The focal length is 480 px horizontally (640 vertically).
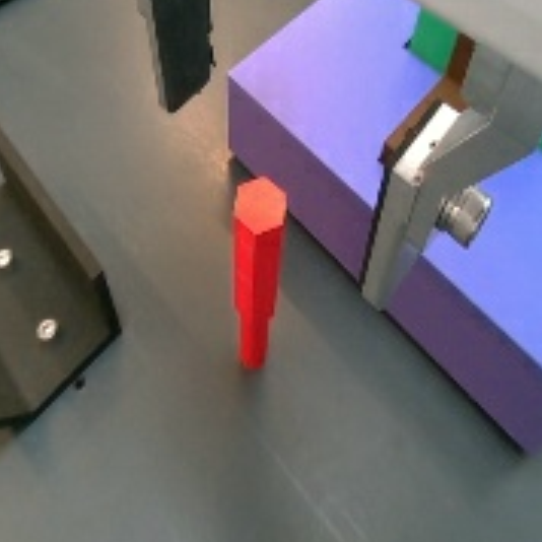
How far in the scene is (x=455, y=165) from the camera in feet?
0.317

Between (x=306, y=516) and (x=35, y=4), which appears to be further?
(x=35, y=4)

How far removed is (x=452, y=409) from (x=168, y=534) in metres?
0.157

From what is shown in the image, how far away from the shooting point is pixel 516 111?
0.084 metres

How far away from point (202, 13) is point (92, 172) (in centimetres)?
18.6

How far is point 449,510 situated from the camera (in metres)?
0.241

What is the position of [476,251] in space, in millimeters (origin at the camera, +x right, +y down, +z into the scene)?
(103, -7, 243)

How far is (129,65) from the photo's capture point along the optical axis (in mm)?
367

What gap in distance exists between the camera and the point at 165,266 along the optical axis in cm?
29.1

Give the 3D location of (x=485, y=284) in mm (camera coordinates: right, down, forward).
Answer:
(104, 5, 234)

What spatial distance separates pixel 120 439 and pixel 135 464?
13 mm

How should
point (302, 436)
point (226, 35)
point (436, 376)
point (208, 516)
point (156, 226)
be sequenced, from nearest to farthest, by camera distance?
point (208, 516) → point (302, 436) → point (436, 376) → point (156, 226) → point (226, 35)

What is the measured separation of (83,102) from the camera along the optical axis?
0.347 meters

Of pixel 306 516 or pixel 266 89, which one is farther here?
pixel 266 89

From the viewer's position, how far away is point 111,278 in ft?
0.934

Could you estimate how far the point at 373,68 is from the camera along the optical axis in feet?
0.980

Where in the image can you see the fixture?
[4,293]

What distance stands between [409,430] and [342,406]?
0.119 feet
